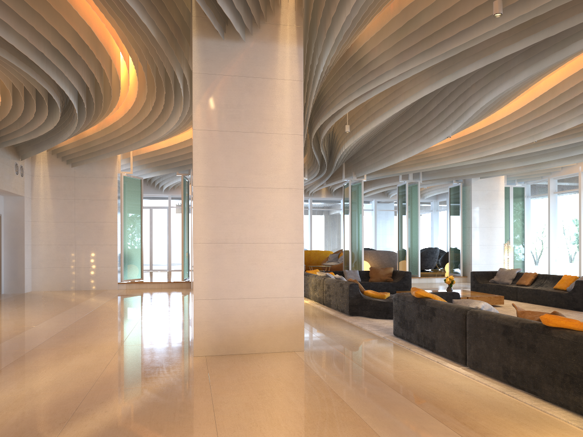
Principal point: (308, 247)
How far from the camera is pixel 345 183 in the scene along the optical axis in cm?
1682

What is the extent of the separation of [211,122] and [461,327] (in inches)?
136

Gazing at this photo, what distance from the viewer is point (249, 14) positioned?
5.54 meters

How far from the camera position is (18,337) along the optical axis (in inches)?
269

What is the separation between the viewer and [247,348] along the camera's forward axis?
569 cm

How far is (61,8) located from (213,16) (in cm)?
190

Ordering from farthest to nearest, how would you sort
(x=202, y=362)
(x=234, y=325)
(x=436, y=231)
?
(x=436, y=231), (x=234, y=325), (x=202, y=362)

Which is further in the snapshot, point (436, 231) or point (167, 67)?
point (436, 231)

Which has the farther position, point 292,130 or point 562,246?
point 562,246

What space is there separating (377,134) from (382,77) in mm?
5552

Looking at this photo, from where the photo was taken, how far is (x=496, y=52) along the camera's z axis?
6.23 meters

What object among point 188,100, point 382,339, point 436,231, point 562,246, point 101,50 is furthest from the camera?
point 436,231

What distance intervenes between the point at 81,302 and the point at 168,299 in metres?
1.88

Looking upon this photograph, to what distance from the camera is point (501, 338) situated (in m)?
4.36

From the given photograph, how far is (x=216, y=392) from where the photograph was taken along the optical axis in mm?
4178

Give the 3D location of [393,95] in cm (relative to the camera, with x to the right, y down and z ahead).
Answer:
(140, -253, 841)

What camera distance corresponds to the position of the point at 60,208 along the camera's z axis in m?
14.3

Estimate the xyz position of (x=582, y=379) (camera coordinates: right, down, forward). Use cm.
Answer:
(188, 90, 347)

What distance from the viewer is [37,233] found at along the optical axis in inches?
559

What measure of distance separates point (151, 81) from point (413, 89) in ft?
15.7

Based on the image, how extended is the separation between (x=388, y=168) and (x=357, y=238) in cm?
255

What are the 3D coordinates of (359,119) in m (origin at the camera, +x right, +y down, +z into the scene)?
(1.01, -2.55, 10.06)
